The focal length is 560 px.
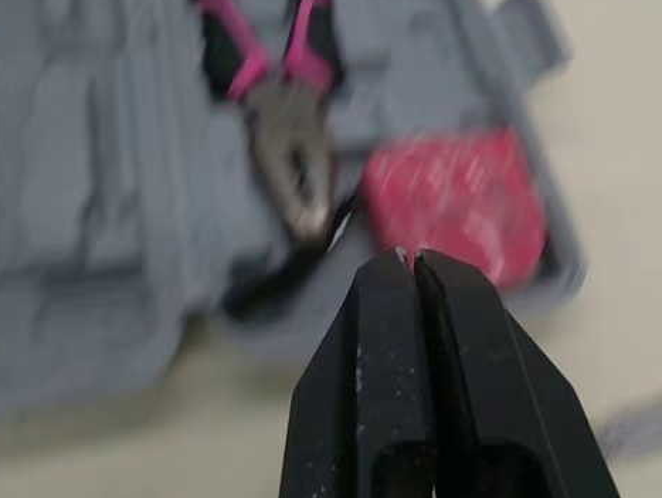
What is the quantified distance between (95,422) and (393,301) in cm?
10.7

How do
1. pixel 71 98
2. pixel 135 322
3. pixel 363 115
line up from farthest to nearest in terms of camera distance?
pixel 363 115 > pixel 71 98 > pixel 135 322

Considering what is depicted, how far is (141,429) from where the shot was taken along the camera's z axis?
14.8cm

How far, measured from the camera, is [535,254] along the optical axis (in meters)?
0.170

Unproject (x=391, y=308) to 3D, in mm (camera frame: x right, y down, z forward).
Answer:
(8, 8, 72)

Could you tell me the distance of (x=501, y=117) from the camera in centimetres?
19.8

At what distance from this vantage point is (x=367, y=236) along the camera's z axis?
0.583 feet

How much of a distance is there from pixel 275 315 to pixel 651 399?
124mm

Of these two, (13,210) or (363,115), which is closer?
(13,210)

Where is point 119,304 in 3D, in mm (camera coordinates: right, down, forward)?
(-54, 14, 148)

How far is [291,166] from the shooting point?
0.176m

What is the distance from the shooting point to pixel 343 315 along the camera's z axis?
0.252 ft

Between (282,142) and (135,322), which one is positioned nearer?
(135,322)

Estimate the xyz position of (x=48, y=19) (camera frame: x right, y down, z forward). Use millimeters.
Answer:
(-91, -74, 180)

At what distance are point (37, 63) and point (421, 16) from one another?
0.449 ft

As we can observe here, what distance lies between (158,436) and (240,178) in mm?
76

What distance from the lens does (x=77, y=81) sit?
170 millimetres

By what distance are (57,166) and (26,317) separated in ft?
0.137

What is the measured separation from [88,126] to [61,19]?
1.80 inches

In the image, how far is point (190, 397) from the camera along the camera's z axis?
0.153 m

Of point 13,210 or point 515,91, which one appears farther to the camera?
point 515,91

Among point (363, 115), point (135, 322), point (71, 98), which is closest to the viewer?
point (135, 322)

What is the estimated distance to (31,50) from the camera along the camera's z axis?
17.4cm
